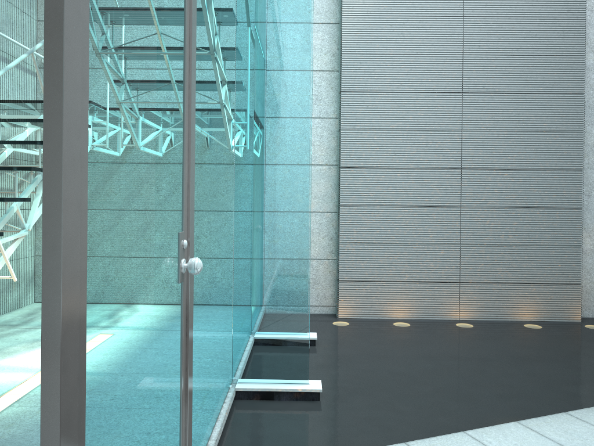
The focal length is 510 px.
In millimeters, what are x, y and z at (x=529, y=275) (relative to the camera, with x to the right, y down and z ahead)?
(1899, 575, 4203)

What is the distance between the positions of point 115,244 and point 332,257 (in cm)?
354

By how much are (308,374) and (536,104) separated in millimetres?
3024

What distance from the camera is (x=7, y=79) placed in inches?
157

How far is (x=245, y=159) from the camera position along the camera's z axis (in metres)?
2.52

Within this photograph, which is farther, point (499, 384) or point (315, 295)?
point (315, 295)

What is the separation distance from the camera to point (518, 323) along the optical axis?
4.12m

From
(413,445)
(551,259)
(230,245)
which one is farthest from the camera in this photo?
(551,259)

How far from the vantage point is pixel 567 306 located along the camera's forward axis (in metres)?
4.20

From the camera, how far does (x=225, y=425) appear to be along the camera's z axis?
2.19 metres

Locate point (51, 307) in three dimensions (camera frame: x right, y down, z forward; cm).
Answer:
(-34, 14, 72)

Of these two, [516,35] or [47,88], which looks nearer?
[47,88]

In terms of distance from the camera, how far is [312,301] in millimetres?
4410

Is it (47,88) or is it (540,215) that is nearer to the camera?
(47,88)

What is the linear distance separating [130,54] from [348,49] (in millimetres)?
3435

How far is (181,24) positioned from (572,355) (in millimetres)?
3123

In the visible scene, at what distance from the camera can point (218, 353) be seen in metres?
2.11

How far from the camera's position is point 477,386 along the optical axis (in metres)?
2.69

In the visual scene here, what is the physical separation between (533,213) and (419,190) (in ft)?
3.13

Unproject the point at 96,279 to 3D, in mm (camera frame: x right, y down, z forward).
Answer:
(-337, 124, 861)

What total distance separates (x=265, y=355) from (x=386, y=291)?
6.28 feet

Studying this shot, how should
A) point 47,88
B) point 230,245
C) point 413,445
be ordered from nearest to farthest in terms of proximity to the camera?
point 47,88
point 413,445
point 230,245

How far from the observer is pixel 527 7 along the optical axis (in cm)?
419
